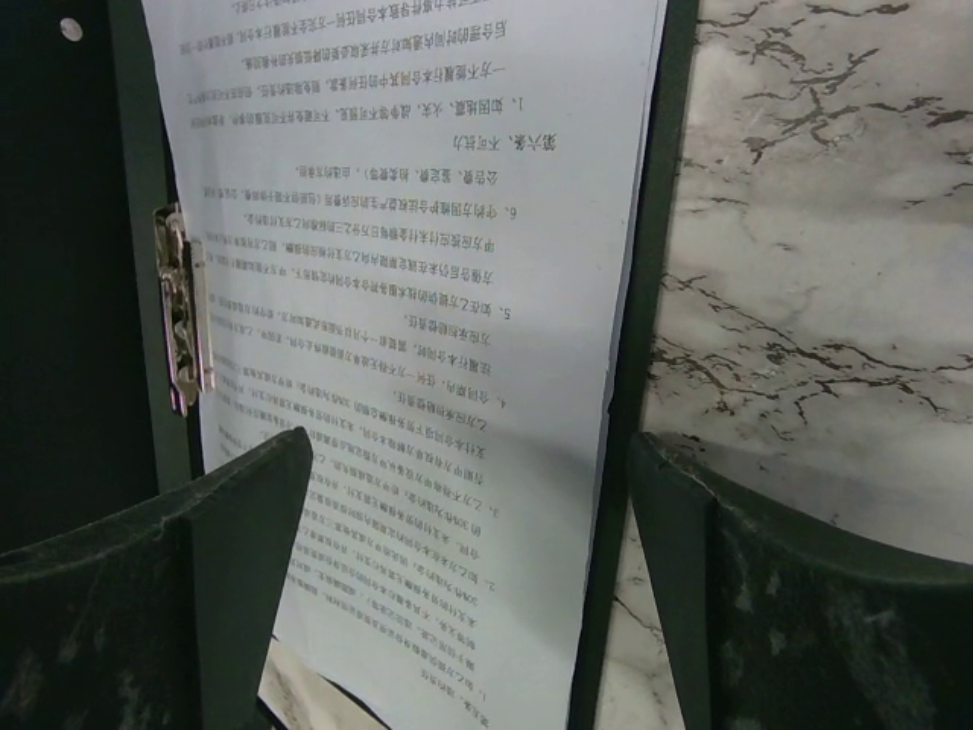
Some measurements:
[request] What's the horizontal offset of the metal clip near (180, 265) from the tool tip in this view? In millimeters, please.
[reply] 129 millimeters to the left
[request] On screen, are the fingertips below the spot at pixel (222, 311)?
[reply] yes
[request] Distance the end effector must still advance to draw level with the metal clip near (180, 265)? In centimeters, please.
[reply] 12.0 centimeters
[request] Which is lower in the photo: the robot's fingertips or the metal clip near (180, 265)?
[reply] the robot's fingertips
